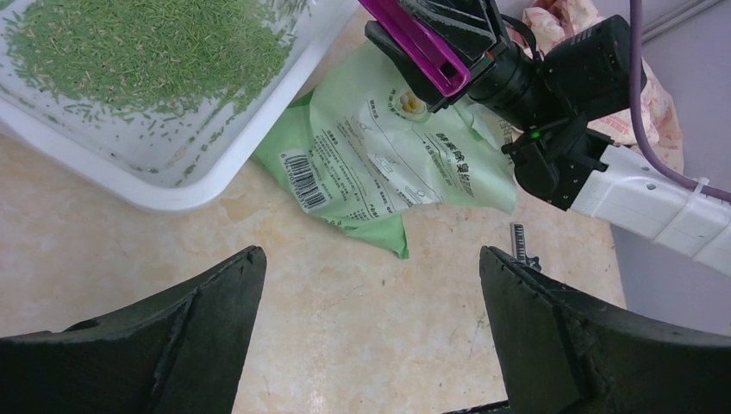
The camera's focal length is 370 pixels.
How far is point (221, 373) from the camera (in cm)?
10.5
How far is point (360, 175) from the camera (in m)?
0.393
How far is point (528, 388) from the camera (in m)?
0.102
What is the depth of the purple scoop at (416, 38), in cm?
25.1
